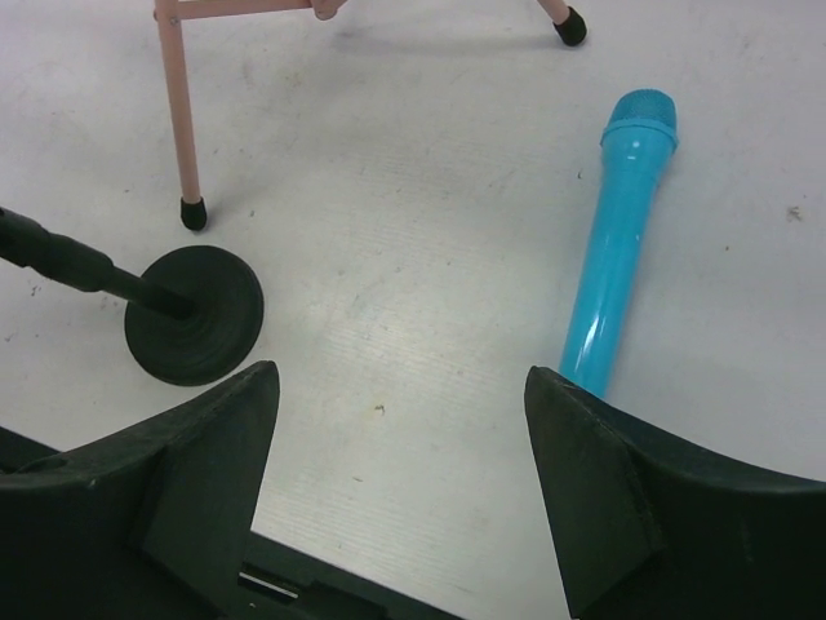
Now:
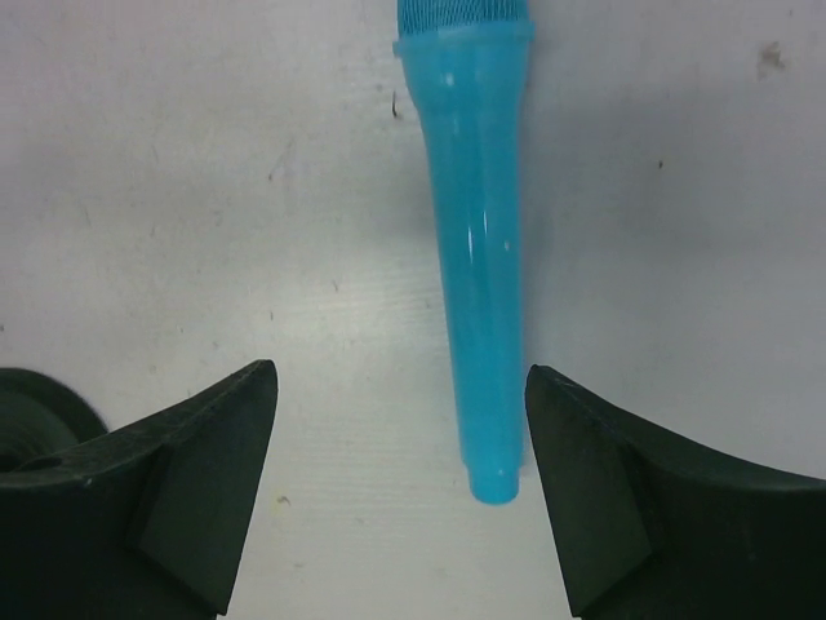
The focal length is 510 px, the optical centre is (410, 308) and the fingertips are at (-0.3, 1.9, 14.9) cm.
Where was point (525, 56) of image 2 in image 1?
[671, 153]
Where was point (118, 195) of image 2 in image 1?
[390, 165]
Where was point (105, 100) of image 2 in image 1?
[414, 119]
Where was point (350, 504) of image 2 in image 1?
[435, 428]
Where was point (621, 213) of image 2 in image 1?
[698, 270]
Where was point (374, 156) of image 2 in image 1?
[559, 194]
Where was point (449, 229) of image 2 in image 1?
[596, 236]
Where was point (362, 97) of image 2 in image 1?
[562, 164]
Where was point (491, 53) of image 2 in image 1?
[658, 139]
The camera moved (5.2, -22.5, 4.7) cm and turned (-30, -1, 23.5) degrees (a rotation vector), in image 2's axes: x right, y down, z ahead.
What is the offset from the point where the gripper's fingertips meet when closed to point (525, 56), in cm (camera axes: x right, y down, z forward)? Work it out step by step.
In image 1: (671, 153)
Lens distortion: small
Corrected for the turn = (671, 153) rotated by (30, 1, -23.5) degrees = (616, -404)
Disparity in y = -404 - 56 = -460 px
Pixels from centre = -404 - 308 = -712 px
Depth = (focal length * move down - pixels from centre * move ahead) / disparity = (510 * (-22.5) - (-712) * 4.7) / (-460) = (-11475 - (-3346.4)) / (-460) = -8128.6 / (-460) = 17.7 cm
Right of the camera = (x - centre x) * depth / focal length = (525 - 410) * 17.7 / 510 = 4.0 cm
Down from the camera = (y - centre y) * depth / focal length = (56 - 308) * 17.7 / 510 = -8.7 cm
From the fingertips = (right, down, depth) - fingertips = (4.0, -8.7, 17.7) - (-0.3, 1.9, 14.9) = (4.3, -10.6, 2.8) cm
Would the fingertips close on that exact spot? no
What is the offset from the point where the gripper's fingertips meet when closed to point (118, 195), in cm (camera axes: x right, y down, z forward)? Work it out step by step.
In image 1: (390, 165)
Lens distortion: small
Corrected for the turn = (390, 165) rotated by (30, 1, -23.5) degrees = (250, -173)
Disparity in y = -173 - 195 = -368 px
Pixels from centre = -173 - 308 = -481 px
Depth = (focal length * move down - pixels from centre * move ahead) / disparity = (510 * (-22.5) - (-481) * 4.7) / (-368) = (-11475 - (-2260.7)) / (-368) = -9214.3 / (-368) = 25.0 cm
Right of the camera ≈ -14.5 cm
Down from the camera ≈ -5.6 cm
From the fingertips = (right, down, depth) - fingertips = (-14.5, -5.6, 25.0) - (-0.3, 1.9, 14.9) = (-14.2, -7.5, 10.1) cm
Would the fingertips close on that exact spot? no
